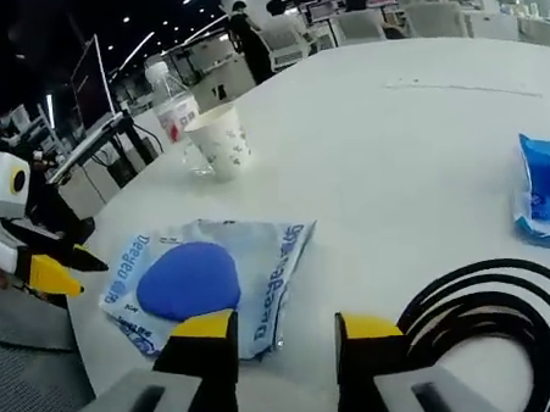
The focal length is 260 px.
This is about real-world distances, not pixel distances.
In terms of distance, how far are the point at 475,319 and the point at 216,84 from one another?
4.969 metres

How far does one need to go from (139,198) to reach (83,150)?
263mm

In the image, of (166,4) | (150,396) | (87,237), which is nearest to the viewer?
(150,396)

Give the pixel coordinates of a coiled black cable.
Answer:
(501, 330)

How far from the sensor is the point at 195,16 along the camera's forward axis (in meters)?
4.250

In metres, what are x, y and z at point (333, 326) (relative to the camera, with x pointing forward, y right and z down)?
(0.135, 0.033, 0.070)

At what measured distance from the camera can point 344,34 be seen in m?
2.099

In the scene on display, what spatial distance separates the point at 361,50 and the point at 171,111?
0.703 m

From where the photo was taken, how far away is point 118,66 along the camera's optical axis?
3.988m

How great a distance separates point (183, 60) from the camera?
4583mm

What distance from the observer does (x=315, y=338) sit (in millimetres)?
133

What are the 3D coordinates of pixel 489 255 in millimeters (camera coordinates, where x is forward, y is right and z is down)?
(118, 135, 32)

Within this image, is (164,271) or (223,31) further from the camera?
(223,31)

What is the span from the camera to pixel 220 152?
0.300 meters

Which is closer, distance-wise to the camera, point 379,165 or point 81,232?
point 379,165

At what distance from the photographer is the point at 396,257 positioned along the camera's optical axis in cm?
15.2

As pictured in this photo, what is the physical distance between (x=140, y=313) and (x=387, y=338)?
0.199 metres

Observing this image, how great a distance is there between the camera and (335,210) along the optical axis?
0.208 meters
